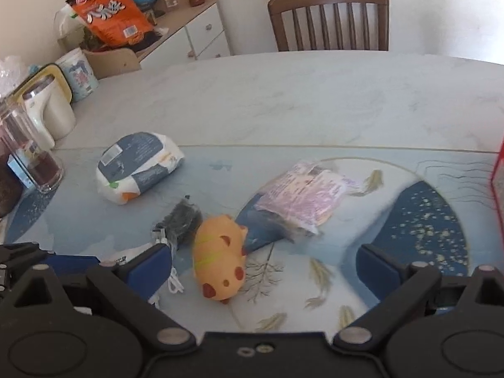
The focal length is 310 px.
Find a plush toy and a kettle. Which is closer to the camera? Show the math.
Plush toy: pixel (218, 254), depth ≈ 25.7 cm
Kettle: pixel (48, 108), depth ≈ 53.0 cm
Depths: 25.7 < 53.0
Closer to the camera: plush toy
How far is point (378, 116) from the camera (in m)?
0.42
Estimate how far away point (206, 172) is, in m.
0.40
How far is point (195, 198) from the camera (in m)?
0.37
